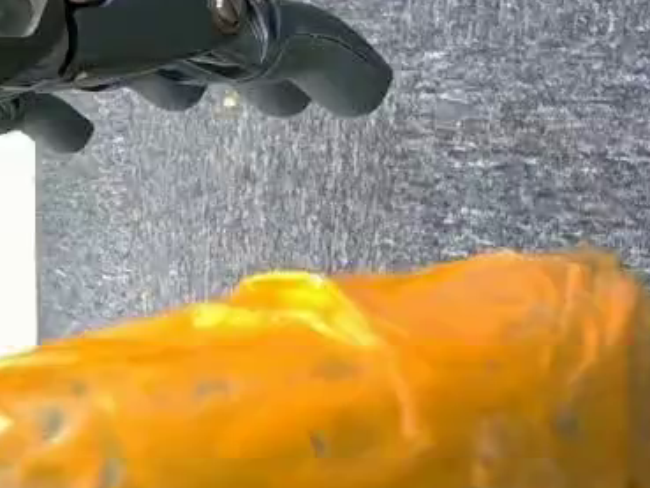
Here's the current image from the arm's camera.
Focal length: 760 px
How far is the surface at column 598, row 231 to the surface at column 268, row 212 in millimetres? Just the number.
276
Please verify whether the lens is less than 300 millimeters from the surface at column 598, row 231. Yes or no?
No.
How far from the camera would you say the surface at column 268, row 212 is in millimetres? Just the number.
661
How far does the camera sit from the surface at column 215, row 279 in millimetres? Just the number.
729
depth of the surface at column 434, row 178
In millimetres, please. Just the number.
545
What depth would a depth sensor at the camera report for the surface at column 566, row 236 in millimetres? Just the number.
490
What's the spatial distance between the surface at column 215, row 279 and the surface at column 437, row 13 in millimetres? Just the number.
328
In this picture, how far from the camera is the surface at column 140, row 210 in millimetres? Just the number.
798
